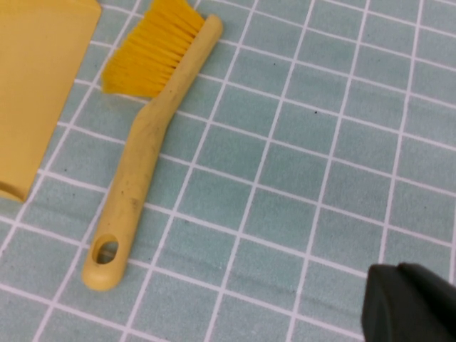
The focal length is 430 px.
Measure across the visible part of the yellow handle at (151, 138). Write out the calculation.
Physical size ≈ 19.5 cm
Opposite edges: (91, 288), (190, 45)
Apparent size = √((190 − 91)² + (288 − 45)²) = 262 px
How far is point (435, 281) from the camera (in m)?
0.101
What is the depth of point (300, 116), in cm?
34.6
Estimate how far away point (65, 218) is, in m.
0.296
